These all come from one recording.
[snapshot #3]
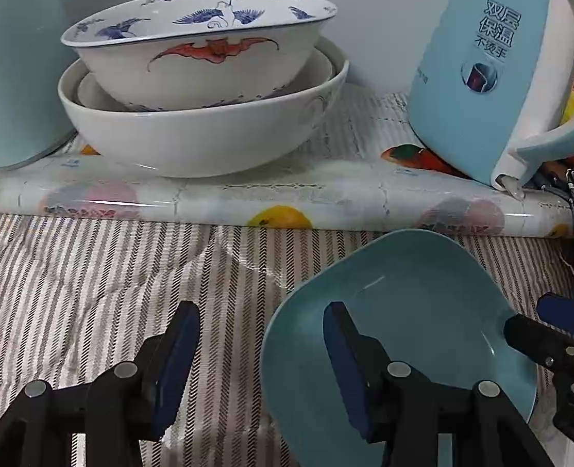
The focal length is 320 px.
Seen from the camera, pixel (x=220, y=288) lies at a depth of 17.3 cm.
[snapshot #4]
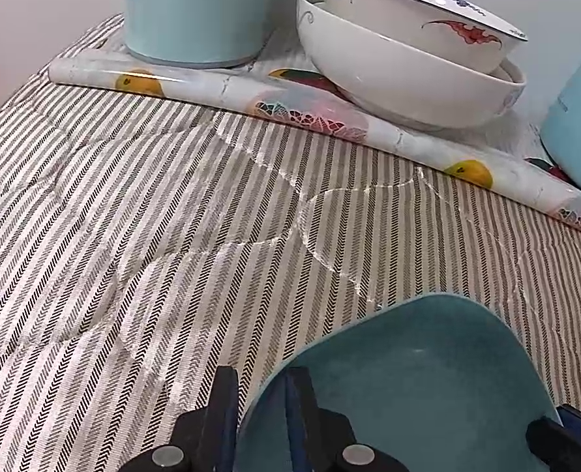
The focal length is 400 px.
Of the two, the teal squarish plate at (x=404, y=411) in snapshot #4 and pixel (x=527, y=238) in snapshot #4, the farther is pixel (x=527, y=238) in snapshot #4.
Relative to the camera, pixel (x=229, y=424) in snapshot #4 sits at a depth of 8.9 cm.
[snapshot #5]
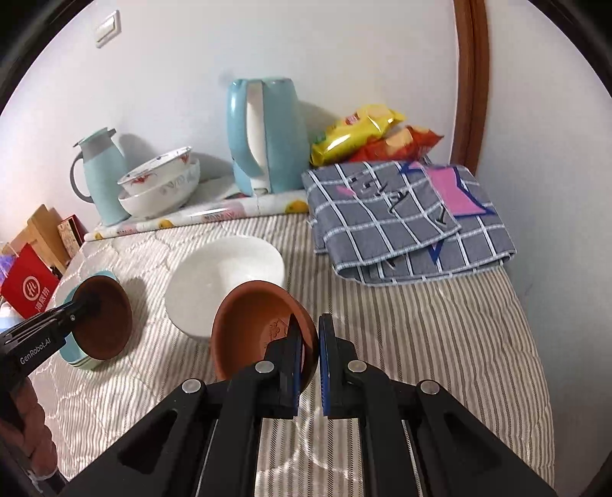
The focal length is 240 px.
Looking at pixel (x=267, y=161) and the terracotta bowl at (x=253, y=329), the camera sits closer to the terracotta bowl at (x=253, y=329).
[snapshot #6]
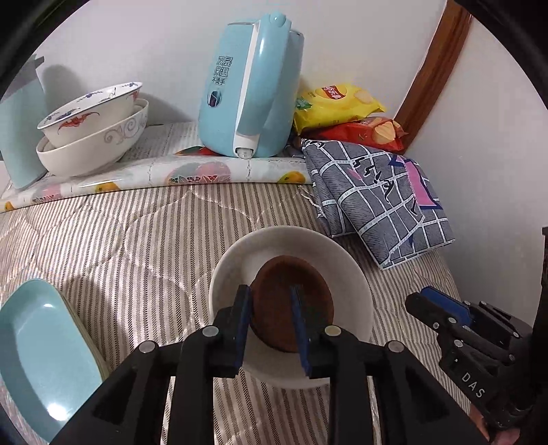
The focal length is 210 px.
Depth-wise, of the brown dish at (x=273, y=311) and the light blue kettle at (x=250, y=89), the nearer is the brown dish.
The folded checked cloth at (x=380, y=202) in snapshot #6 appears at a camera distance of 24.3 cm.
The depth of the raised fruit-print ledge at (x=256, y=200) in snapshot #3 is 18.0 cm.
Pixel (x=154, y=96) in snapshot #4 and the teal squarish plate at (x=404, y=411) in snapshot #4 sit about 26.0 cm from each other.
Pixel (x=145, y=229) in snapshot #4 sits 20.4 cm from the camera.
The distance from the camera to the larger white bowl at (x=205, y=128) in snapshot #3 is 13.2 cm.
